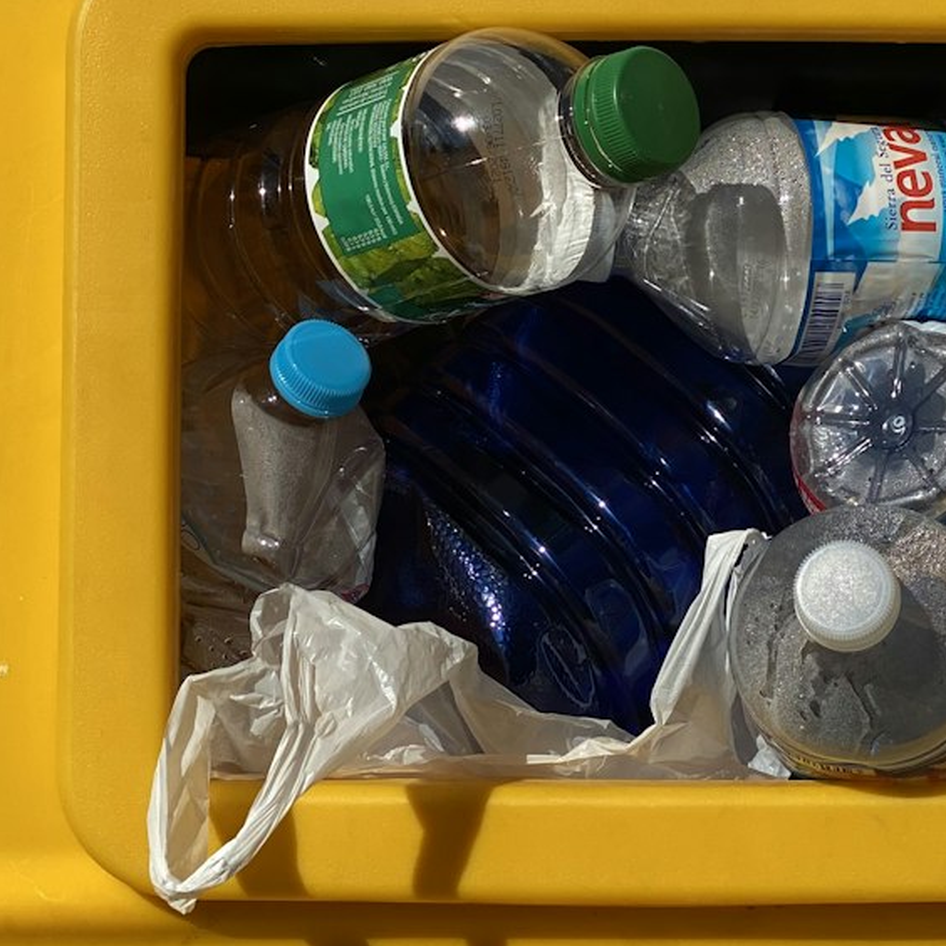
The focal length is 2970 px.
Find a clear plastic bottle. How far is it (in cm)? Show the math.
Pixel: (430, 188)
Edge pixels: (185, 274), (695, 99)
Apparent size = √((695 - 185)² + (274 - 99)²) = 539 px
Physical size ≈ 17.5 cm
Depth = focal length · physical size / apparent size = 2970 · 17.5 / 539 = 96.4 cm
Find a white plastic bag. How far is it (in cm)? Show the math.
Pixel: (415, 723)
Edge pixels: (160, 758), (732, 683)
Apparent size = √((732 - 160)² + (758 - 683)²) = 577 px
Physical size ≈ 17.2 cm
Depth = focal length · physical size / apparent size = 2970 · 17.2 / 577 = 88.5 cm
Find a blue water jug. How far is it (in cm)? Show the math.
Pixel: (571, 488)
Edge pixels: (388, 618), (705, 354)
Apparent size = √((705 - 388)² + (618 - 354)²) = 413 px
Physical size ≈ 14.0 cm
Depth = focal length · physical size / apparent size = 2970 · 14.0 / 413 = 100.7 cm
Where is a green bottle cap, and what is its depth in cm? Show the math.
Pixel: (634, 114)
Edge pixels: (621, 49), (649, 176)
Apparent size = √((649 - 621)² + (176 - 49)²) = 130 px
Physical size ≈ 3.8 cm
Depth = focal length · physical size / apparent size = 2970 · 3.8 / 130 = 86.8 cm
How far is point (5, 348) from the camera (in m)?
0.887
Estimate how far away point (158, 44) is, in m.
0.875
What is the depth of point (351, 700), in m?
0.874
